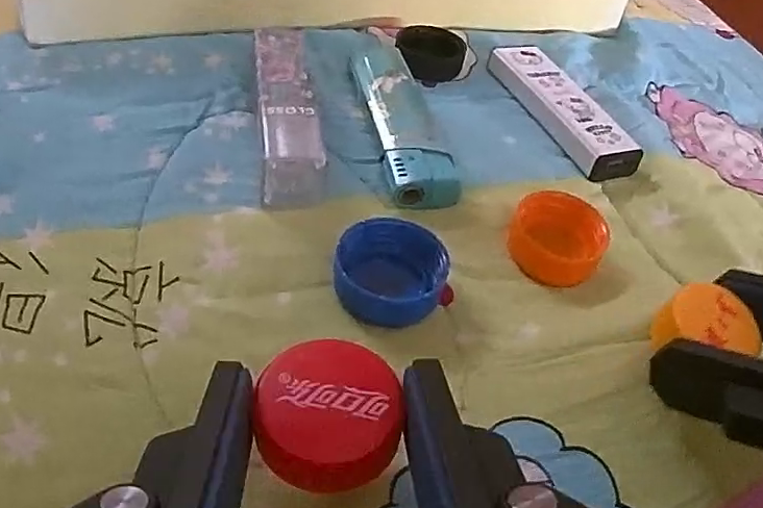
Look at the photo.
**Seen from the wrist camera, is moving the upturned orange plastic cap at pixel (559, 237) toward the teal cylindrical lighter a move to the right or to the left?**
Left.

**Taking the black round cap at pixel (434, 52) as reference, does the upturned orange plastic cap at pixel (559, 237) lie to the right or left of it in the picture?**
Right.

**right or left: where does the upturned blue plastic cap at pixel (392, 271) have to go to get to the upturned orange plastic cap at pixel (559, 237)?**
Right.

